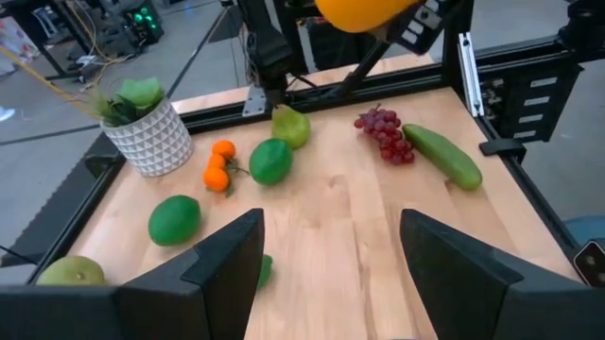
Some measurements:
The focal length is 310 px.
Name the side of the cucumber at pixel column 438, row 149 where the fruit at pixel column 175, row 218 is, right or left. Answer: left
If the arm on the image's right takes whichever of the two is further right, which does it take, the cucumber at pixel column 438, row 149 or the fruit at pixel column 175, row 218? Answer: the cucumber
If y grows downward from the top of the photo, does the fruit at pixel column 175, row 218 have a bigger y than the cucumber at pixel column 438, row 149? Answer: yes
